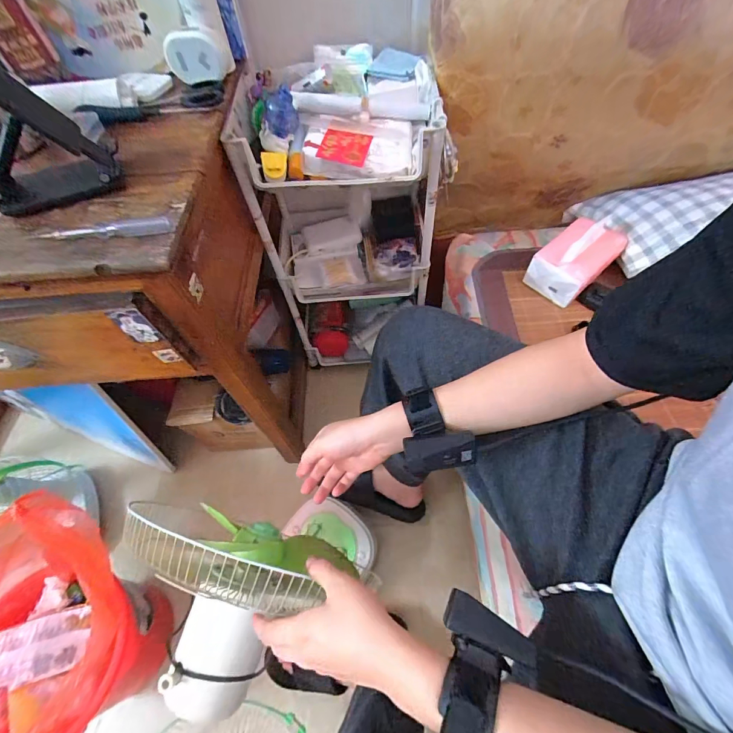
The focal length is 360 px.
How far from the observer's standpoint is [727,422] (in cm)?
21.1

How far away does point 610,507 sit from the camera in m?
0.350

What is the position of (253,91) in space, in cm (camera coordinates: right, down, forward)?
(-16.8, -41.0, 53.1)

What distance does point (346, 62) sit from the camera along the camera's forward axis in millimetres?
543

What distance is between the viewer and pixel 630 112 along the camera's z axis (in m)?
0.538

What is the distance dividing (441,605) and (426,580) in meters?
0.051

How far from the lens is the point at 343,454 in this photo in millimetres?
396

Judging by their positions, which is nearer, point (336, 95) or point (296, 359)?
point (336, 95)

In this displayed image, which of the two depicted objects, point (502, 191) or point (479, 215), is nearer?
point (502, 191)

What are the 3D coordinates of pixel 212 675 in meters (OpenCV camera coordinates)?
(-0.170, 0.342, 0.393)

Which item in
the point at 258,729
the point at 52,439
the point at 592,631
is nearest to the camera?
the point at 592,631

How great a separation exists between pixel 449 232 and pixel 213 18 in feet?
1.736

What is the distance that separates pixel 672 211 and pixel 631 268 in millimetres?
113

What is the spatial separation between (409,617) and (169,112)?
0.911 meters

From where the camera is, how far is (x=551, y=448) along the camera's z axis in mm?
385

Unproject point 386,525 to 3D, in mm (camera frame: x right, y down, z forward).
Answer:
(46, 360, 803)

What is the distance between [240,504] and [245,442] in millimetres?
186

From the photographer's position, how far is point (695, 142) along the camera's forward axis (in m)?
0.573

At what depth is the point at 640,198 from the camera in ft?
2.198

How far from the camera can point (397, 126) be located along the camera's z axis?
1.759 feet

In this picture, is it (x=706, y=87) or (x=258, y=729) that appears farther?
(x=258, y=729)

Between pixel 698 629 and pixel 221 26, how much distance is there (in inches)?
30.42

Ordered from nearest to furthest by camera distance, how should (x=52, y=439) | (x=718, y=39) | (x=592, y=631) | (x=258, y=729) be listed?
(x=592, y=631) → (x=718, y=39) → (x=258, y=729) → (x=52, y=439)
